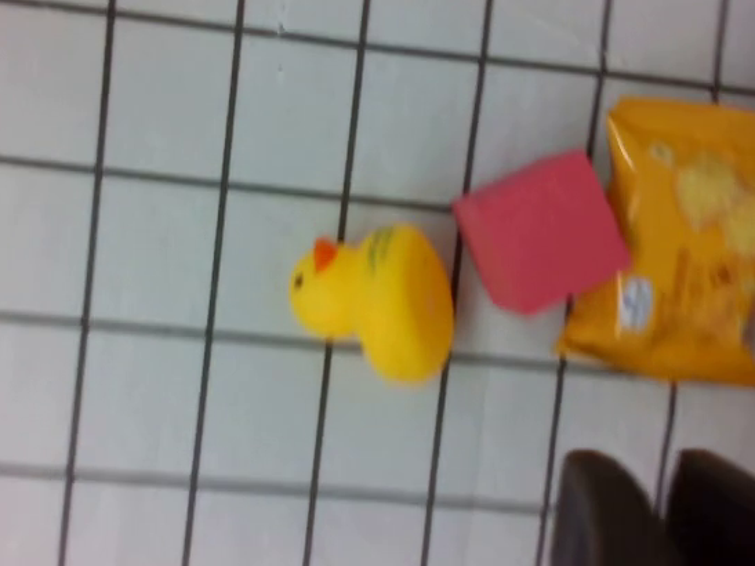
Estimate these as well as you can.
Determine whether the pink block near (541, 235) is wider than 20 mm. -> Yes.
In the real world, how wide is the little yellow rubber duck near (381, 290)? Roughly is fine. -> About 49 mm.
Where along the depth axis is the pink block near (541, 235), counting from the camera? Roughly is fine. -> About 246 mm.
What distance is the little yellow rubber duck near (381, 290) from the camera at? Roughly is fine. -> About 236 mm.
